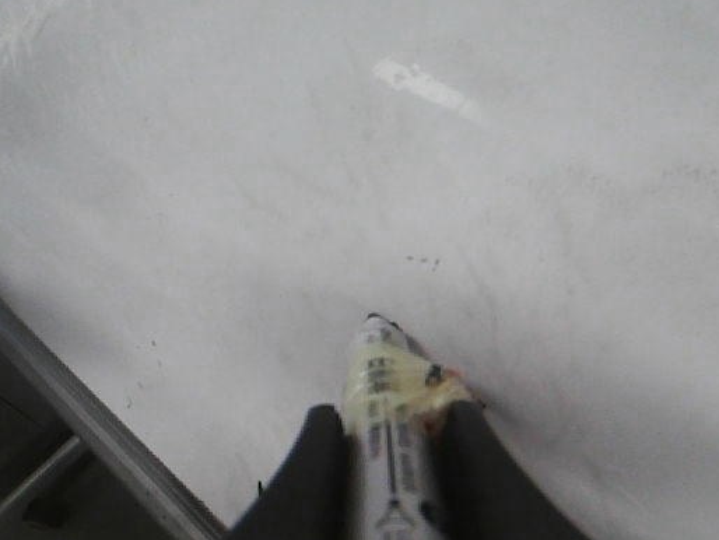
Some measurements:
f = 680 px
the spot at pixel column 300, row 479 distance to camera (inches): 4
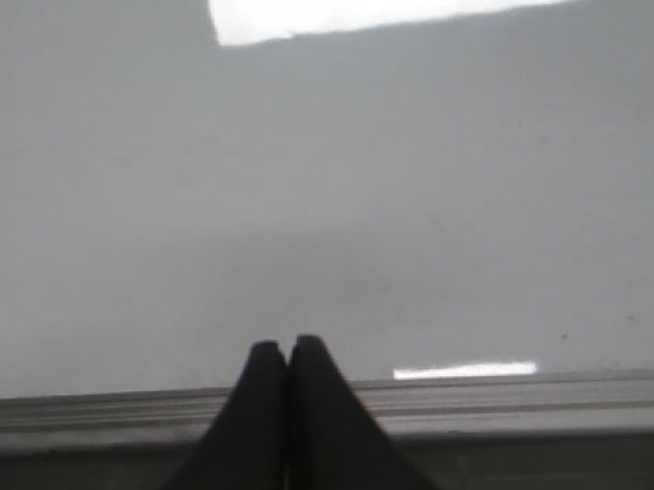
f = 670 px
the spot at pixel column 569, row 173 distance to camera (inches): 9
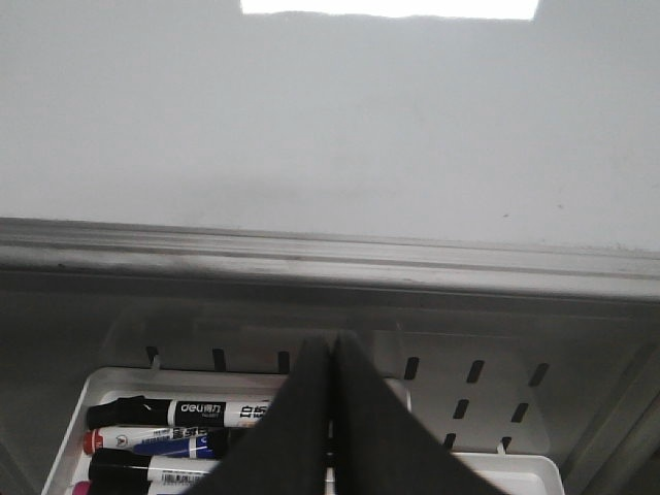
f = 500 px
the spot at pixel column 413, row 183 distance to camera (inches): 8
